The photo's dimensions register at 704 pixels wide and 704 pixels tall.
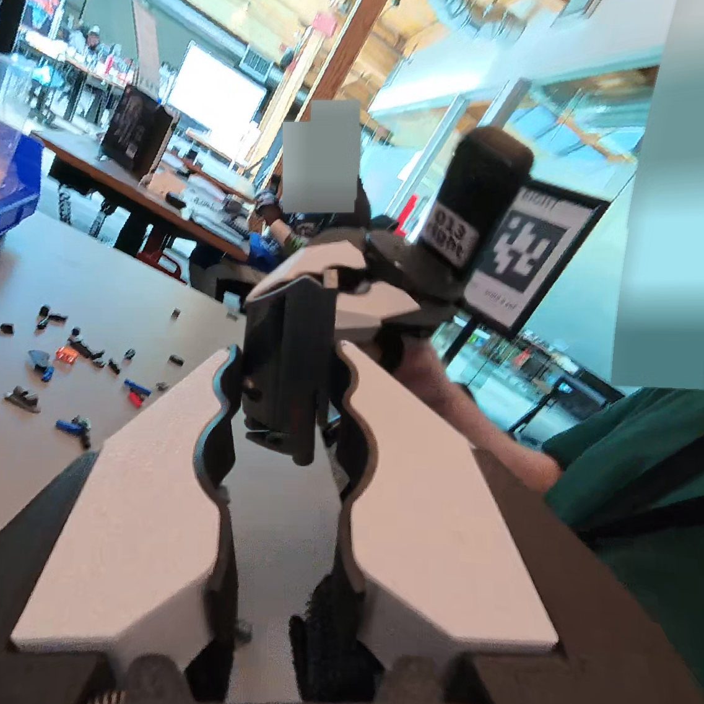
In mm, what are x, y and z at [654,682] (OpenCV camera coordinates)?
(35, 39, 60)

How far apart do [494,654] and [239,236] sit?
1994 millimetres

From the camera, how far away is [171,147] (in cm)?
271.3

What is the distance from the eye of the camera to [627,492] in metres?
0.327

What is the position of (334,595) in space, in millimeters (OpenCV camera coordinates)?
(-3, 40, 77)

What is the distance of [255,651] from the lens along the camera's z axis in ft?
0.806

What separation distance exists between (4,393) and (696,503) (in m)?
0.412

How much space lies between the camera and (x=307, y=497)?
1.356ft

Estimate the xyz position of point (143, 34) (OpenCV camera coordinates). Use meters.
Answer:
(-0.819, -1.202, 1.959)

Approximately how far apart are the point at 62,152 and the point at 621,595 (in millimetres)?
1850

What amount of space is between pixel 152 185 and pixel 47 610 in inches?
75.26

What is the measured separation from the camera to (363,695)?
224 millimetres

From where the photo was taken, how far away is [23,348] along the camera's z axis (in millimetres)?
358

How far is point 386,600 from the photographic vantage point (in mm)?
65

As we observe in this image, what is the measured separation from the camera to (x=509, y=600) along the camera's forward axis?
2.64 inches

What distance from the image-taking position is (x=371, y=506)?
8.0 centimetres
